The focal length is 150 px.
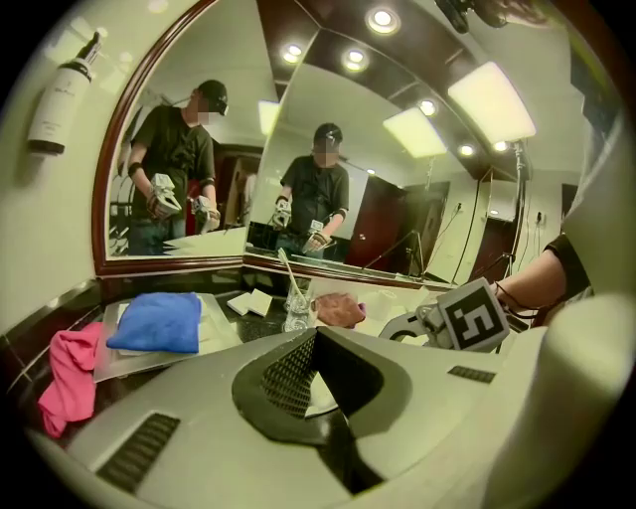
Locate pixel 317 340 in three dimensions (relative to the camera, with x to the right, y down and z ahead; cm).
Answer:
(0.2, 6.2, 9.7)

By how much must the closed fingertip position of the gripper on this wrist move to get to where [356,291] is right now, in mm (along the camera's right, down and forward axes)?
(160, 103, 468)

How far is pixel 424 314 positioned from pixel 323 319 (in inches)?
12.94

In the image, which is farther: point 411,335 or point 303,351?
point 411,335

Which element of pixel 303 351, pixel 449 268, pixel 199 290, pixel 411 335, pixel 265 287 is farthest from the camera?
pixel 449 268

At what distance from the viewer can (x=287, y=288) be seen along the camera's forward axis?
51.2 cm

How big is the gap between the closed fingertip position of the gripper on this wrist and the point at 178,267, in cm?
38.4

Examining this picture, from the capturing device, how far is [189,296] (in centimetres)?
26.4

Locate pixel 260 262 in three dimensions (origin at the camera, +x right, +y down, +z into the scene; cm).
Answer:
(-17.0, 3.2, 46.2)

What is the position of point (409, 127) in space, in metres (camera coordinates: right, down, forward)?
(0.619, -0.810, 0.701)

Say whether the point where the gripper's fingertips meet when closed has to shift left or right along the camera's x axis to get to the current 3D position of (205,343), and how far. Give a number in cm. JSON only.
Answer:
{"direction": "left", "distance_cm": 19.8}

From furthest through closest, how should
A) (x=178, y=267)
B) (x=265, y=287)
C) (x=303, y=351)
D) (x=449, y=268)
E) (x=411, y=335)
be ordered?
1. (x=449, y=268)
2. (x=265, y=287)
3. (x=178, y=267)
4. (x=411, y=335)
5. (x=303, y=351)

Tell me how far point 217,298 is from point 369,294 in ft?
1.742

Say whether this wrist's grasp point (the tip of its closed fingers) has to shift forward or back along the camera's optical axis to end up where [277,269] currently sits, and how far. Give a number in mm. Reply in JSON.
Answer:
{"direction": "forward", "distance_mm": 368}

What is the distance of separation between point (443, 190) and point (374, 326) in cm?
190.6

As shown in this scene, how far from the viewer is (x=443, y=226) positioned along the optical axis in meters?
1.365

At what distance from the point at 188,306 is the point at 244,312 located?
158 mm

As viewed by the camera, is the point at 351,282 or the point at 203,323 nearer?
the point at 203,323

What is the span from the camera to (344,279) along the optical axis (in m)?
0.549

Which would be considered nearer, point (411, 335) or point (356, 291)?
point (411, 335)

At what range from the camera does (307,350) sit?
0.087 metres

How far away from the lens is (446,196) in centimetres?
134.7

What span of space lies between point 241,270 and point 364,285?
1.501 ft

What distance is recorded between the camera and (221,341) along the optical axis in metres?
0.228

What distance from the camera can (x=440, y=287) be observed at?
728mm

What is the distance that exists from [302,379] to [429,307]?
173 mm

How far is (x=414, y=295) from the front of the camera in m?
0.650
